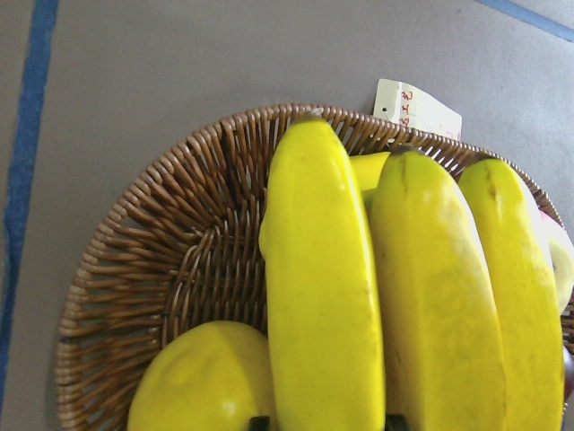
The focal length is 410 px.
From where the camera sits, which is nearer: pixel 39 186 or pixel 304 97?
pixel 39 186

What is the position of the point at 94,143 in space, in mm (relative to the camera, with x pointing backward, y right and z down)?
(-202, -94, -34)

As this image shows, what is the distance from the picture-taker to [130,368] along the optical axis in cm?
19.1

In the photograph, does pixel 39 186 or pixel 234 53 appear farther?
pixel 234 53

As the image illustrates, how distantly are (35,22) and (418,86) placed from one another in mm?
221

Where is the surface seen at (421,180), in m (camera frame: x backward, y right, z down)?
(-0.152, 0.049, -0.012)

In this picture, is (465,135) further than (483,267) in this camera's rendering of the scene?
Yes

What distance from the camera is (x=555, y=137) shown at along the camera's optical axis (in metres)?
0.33

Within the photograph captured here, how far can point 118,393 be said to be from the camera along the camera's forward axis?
0.18 metres

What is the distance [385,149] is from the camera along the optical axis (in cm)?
22.2

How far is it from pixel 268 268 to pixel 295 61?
5.78 inches

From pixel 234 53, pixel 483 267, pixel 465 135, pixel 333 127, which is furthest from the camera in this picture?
pixel 465 135

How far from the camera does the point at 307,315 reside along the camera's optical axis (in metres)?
0.13

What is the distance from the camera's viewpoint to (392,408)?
14.5 centimetres

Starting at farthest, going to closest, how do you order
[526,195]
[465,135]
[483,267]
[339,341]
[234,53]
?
[465,135] > [234,53] > [526,195] > [483,267] > [339,341]

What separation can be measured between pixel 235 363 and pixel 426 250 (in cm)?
8.1

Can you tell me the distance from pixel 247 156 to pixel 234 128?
0.02 metres

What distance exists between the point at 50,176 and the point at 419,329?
17.5 cm

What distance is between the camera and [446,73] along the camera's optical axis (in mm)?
285

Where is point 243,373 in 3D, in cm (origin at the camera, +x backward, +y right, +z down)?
(-15.2, -1.6, 5.8)

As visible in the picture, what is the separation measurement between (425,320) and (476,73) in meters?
0.22

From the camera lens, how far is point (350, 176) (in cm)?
14.2

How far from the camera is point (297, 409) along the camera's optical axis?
0.13 metres
